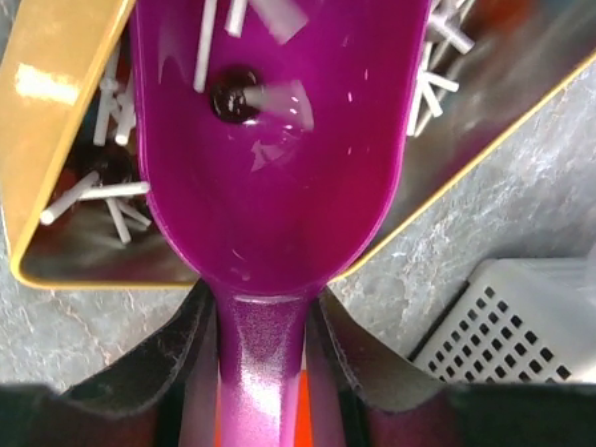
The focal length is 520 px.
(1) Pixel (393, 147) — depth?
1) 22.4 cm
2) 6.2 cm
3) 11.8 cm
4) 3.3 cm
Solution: 3
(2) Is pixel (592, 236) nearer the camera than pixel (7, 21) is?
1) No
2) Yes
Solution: 1
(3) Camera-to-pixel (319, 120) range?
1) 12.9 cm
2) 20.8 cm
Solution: 1
